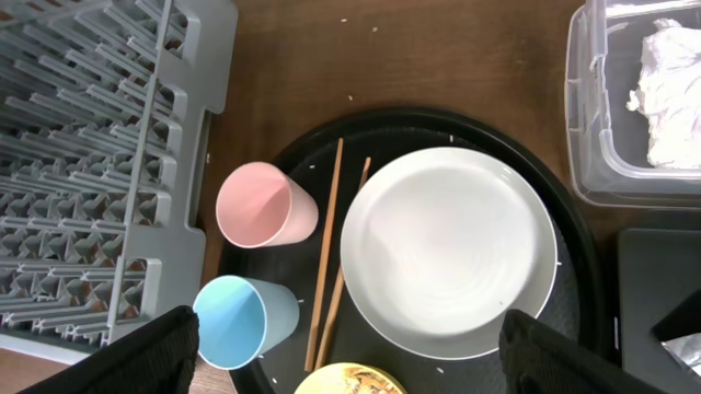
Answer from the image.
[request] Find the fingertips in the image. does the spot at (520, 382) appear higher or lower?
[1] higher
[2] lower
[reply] [2]
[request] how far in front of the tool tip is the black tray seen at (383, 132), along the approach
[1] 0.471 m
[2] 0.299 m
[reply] [2]
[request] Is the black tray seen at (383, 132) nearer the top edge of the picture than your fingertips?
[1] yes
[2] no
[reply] [1]
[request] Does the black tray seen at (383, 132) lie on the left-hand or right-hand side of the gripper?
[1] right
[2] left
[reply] [1]
